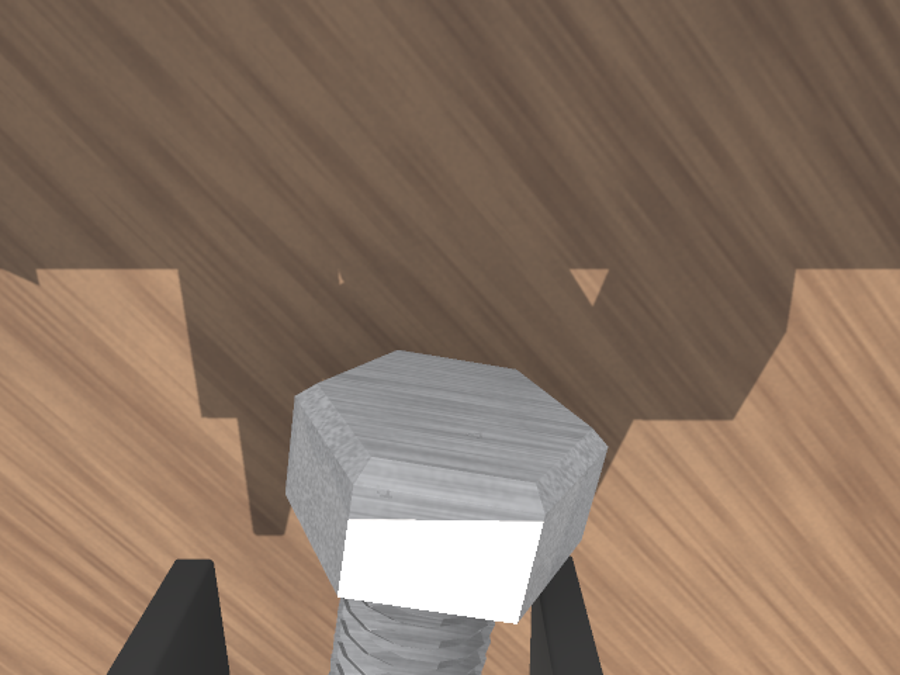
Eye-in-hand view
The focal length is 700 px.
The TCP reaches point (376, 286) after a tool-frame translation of 1 mm left, 38 mm up and 18 mm forward.
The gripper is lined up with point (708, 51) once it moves 38 mm right and 66 mm up.
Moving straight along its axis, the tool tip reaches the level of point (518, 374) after 14 mm.
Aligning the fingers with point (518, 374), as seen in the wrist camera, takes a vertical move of 27 mm up.
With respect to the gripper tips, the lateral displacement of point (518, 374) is 18 mm right.
